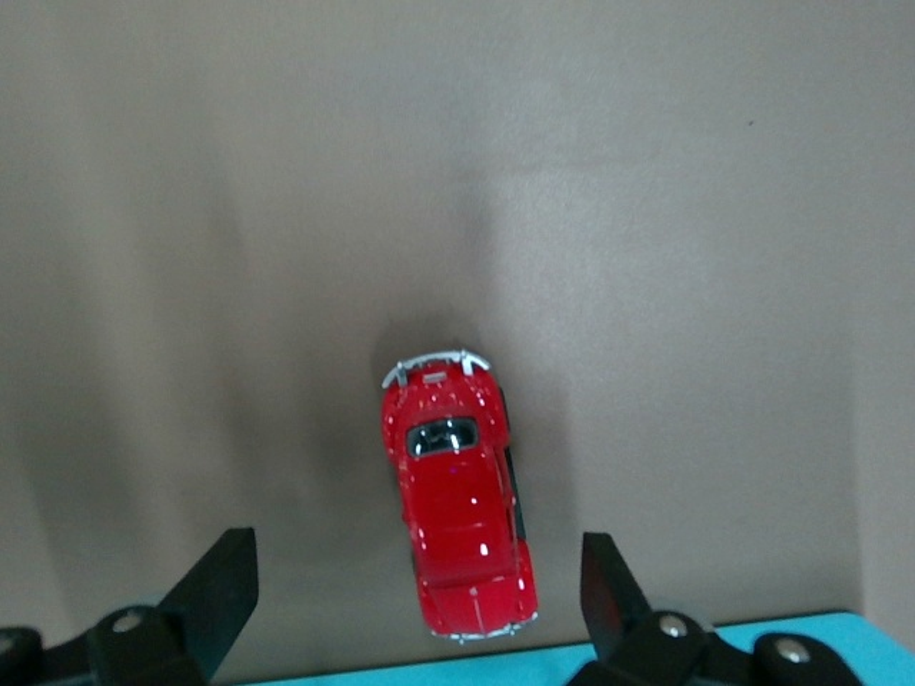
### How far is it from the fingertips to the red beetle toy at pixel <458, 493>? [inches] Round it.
About 1 inch

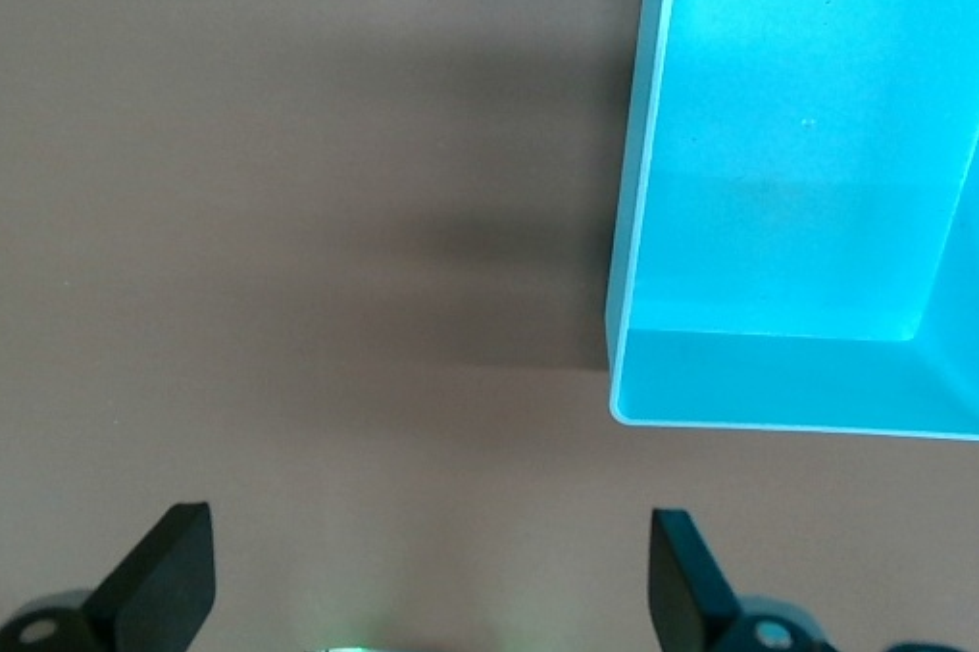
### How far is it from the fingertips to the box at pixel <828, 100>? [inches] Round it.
About 16 inches

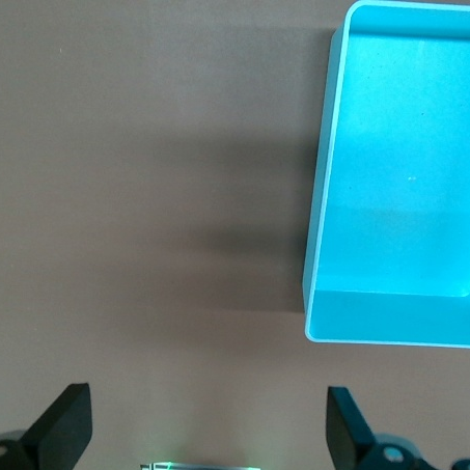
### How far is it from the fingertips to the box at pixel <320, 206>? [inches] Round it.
About 10 inches

